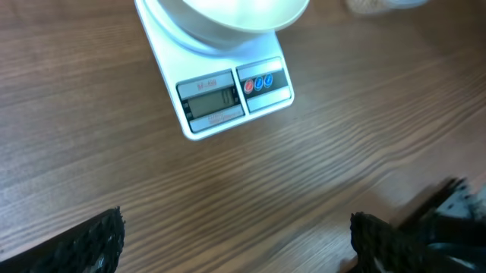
[request] Check the distance from my fingertips to the scale at (228, 84).
[reply] Roughly 8.1 in
